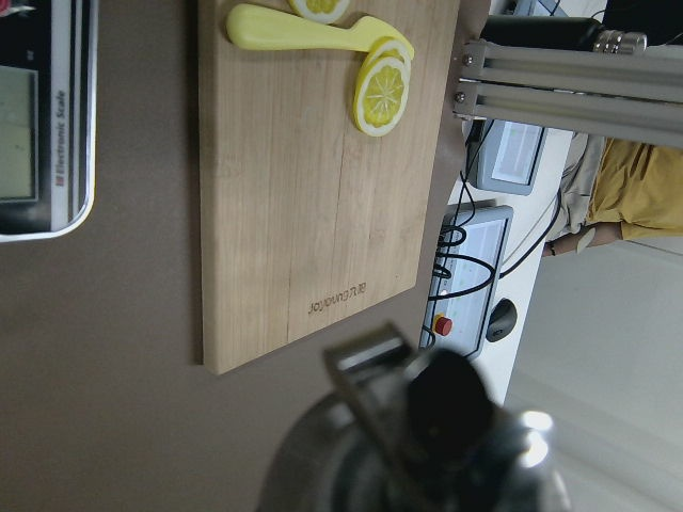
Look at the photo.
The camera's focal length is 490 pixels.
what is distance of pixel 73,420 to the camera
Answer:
about 28 centimeters
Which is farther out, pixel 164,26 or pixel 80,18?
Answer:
pixel 164,26
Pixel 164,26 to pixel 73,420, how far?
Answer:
about 23 centimeters
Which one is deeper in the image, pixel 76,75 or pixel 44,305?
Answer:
pixel 44,305
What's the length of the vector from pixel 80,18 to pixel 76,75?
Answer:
about 2 centimeters
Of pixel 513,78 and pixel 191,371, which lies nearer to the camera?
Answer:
pixel 191,371
